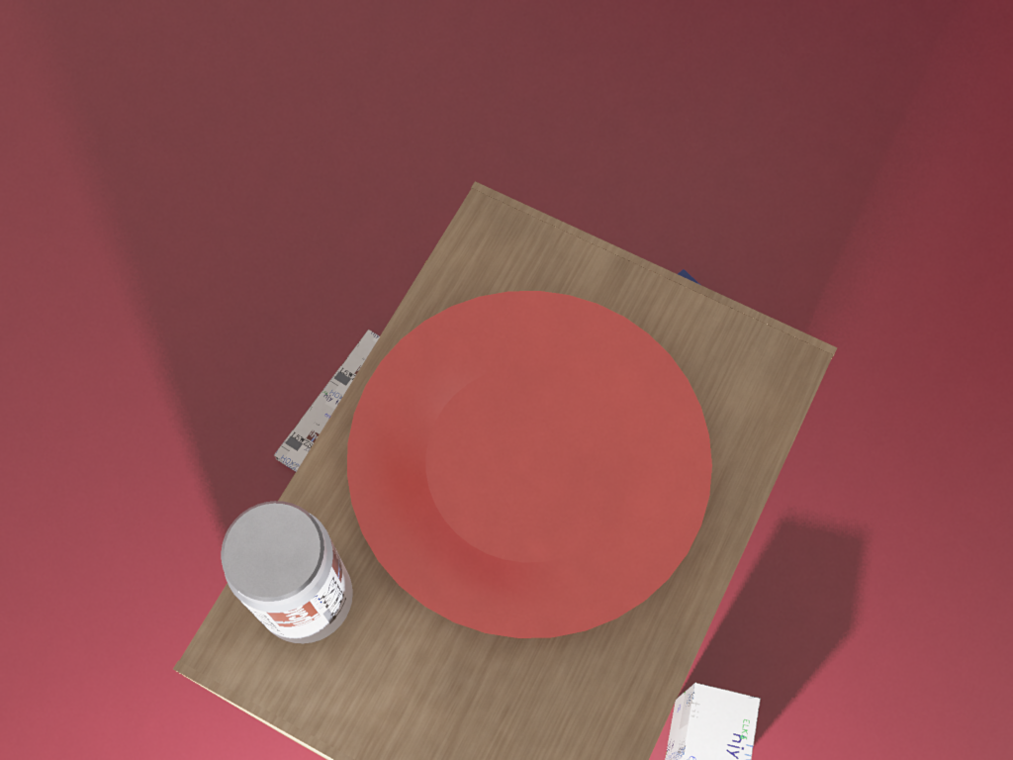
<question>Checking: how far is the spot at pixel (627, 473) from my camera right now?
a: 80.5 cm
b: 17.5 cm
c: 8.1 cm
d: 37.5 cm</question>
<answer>a: 80.5 cm</answer>
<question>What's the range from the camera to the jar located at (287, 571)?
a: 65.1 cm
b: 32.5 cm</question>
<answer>a: 65.1 cm</answer>
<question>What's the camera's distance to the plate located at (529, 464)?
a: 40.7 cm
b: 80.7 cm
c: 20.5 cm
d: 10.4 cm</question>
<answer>b: 80.7 cm</answer>
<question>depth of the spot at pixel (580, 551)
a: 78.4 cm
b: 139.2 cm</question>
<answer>a: 78.4 cm</answer>
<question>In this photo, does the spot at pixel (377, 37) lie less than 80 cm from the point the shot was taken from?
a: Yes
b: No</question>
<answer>b: No</answer>
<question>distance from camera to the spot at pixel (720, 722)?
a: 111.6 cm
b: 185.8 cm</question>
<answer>a: 111.6 cm</answer>
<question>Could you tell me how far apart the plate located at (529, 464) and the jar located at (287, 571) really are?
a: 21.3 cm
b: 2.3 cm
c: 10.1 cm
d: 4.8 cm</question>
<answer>a: 21.3 cm</answer>
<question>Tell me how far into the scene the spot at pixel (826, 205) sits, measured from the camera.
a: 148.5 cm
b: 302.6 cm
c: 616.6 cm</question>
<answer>a: 148.5 cm</answer>
